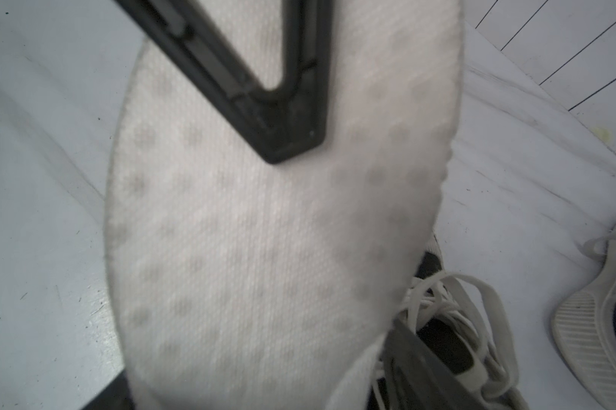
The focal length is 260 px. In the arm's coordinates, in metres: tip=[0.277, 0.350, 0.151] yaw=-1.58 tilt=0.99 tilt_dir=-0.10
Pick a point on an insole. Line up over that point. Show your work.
Insole: at (263, 233)
Where the gripper would land: (261, 336)
Offset right in the image ~ -0.012 m
Offset up in the image ~ 0.017 m
Image right, in the arm's axes = (cos(yaw), sin(yaw)) = (cos(-1.58), sin(-1.58)) = (-0.009, -1.000)
Image up, in the arm's axes = (-sin(yaw), cos(yaw)) = (1.000, -0.009)
Move = offset right * image right + offset up * image up = -0.012 * (-0.009, -1.000) + 0.017 * (1.000, -0.009) = (0.017, 0.012) m
Target = tip + move = (0.277, 0.350) + (0.017, 0.012) = (0.294, 0.362) m
Length of the move = sqrt(0.017**2 + 0.012**2) = 0.021 m
Already lined up (within 0.02 m)? 0.021 >= 0.02, so no
